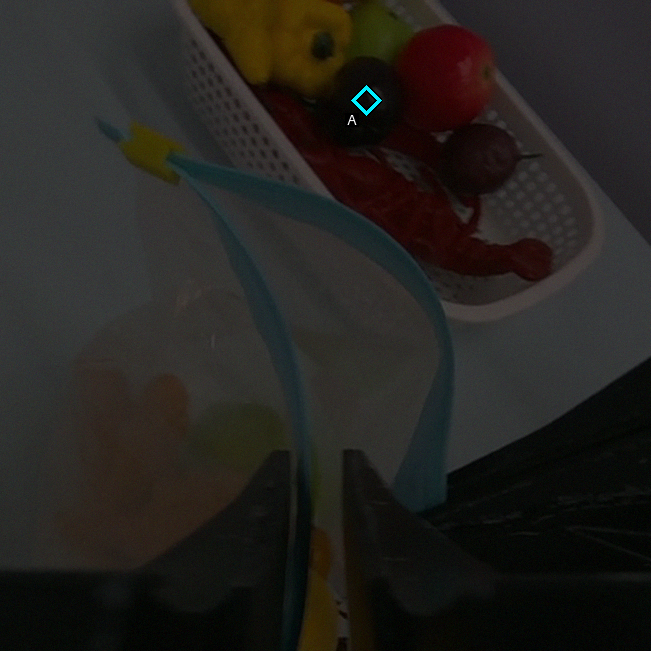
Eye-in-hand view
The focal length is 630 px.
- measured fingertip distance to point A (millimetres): 399
